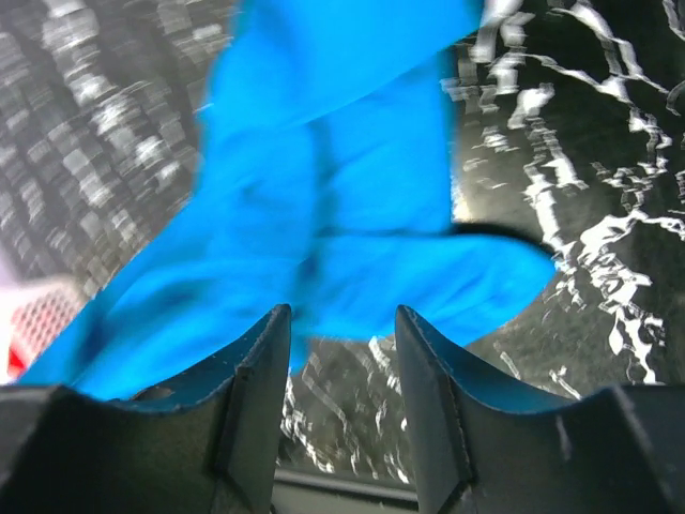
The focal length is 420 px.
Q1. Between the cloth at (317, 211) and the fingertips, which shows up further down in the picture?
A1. the fingertips

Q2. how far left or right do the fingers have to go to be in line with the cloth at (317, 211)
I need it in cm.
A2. 1.7 to the left

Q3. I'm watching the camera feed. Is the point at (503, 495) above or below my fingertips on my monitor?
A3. below

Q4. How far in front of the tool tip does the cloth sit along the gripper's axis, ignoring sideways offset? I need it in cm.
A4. 12.5

